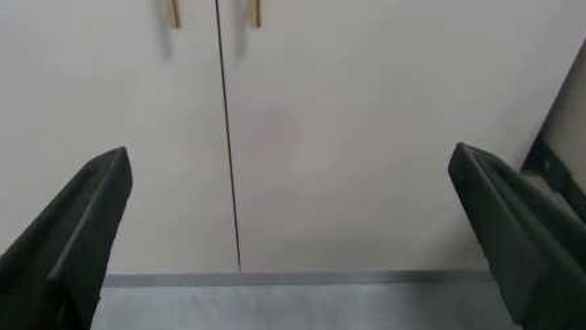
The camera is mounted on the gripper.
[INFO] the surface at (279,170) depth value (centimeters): 61.6
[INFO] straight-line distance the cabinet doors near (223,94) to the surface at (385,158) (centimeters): 24.7
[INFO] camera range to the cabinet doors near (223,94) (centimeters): 52.2
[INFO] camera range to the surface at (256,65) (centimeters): 50.0
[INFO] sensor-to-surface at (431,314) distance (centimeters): 87.1
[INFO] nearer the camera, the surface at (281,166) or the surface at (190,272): surface at (281,166)
